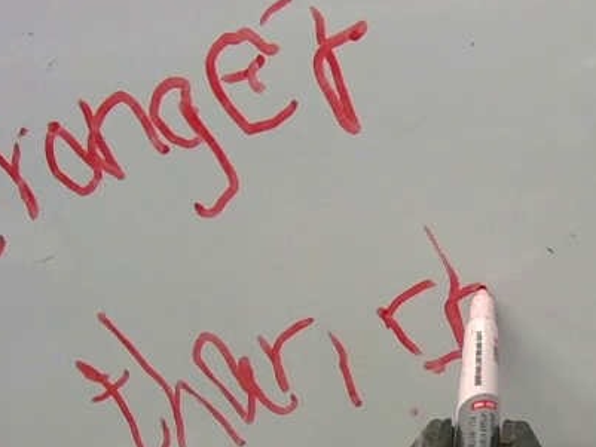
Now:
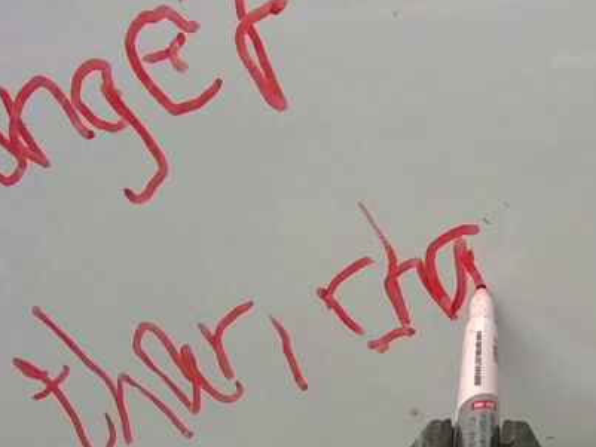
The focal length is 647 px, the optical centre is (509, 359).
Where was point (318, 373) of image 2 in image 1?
[373, 390]
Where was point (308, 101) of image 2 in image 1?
[380, 124]
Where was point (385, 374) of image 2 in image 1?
[440, 395]
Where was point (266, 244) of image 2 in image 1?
[331, 258]
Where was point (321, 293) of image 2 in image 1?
[381, 313]
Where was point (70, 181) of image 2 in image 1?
[143, 194]
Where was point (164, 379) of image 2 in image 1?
[221, 388]
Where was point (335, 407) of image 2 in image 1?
[390, 420]
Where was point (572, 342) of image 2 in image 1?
out of view
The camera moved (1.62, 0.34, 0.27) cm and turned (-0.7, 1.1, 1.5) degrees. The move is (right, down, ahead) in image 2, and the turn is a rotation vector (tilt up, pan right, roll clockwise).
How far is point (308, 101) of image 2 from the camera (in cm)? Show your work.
Match in image 1: (380, 124)
Lens distortion: small
With the camera's turn undone = (380, 124) rotated by (0.7, -1.1, -1.5) degrees = (360, 118)
Shift in x = 360 - 308 = 52 px
Pixels from centre = 360 - 509 = -149 px
Depth = (focal length * move right - pixels from centre * move ahead) / shift = (647 * 1.62 - (-149) * 0.27) / 52 = (1048.14 - (-40.23)) / 52 = 1088.37 / 52 = 20.9 cm
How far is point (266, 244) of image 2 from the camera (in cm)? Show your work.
Match in image 1: (331, 258)
Lens distortion: small
With the camera's turn undone = (331, 258) rotated by (0.7, -1.1, -1.5) degrees = (314, 254)
Shift in x = 314 - 266 = 48 px
Pixels from centre = 314 - 509 = -195 px
Depth = (focal length * move right - pixels from centre * move ahead) / shift = (647 * 1.62 - (-195) * 0.27) / 48 = (1048.14 - (-52.65)) / 48 = 1100.79 / 48 = 22.9 cm
